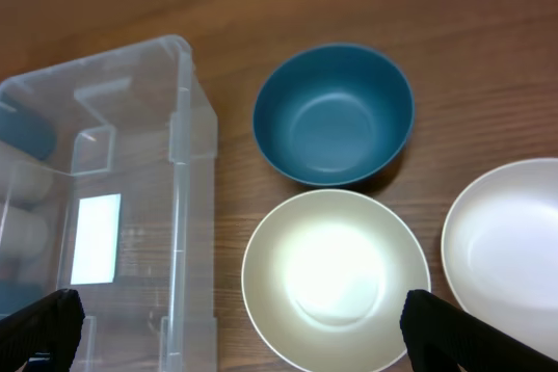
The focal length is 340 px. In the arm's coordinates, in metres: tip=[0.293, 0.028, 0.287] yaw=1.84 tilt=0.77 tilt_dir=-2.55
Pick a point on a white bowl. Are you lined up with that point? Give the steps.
White bowl: pixel (516, 255)
Spot straight below the gripper: (316, 295)
Offset right in the picture ≈ 0.191 m
Offset up in the picture ≈ 0.039 m
Picture right, in the arm's axes = (cos(yaw), sin(yaw)) = (cos(1.84), sin(1.84)) = (-0.266, 0.964)
Picture up, in the arm's axes = (-sin(yaw), cos(yaw)) = (-0.964, -0.266)
Move = offset right × picture right + offset up × picture up = 0.191 × (-0.266, 0.964) + 0.039 × (-0.964, -0.266) = (-0.088, 0.174) m
Goal = tip + move = (0.293, 0.028) + (-0.088, 0.174) = (0.205, 0.202) m
Length of the move = √((-0.088)² + 0.174²) = 0.195 m
Lined up (within 0.02 m)? 0.195 ≥ 0.02, so no
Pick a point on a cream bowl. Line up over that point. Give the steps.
Cream bowl: pixel (336, 280)
Spot straight below the gripper: (316, 295)
Offset right in the picture ≈ 0.022 m
Offset up in the picture ≈ 0.016 m
Picture right, in the arm's axes = (cos(yaw), sin(yaw)) = (cos(1.84), sin(1.84)) = (-0.266, 0.964)
Picture up, in the arm's axes = (-sin(yaw), cos(yaw)) = (-0.964, -0.266)
Move = offset right × picture right + offset up × picture up = 0.022 × (-0.266, 0.964) + 0.016 × (-0.964, -0.266) = (-0.021, 0.017) m
Goal = tip + move = (0.293, 0.028) + (-0.021, 0.017) = (0.272, 0.045) m
Length of the move = √((-0.021)² + 0.017²) = 0.027 m
Already lined up (within 0.02 m)? 0.027 ≥ 0.02, so no
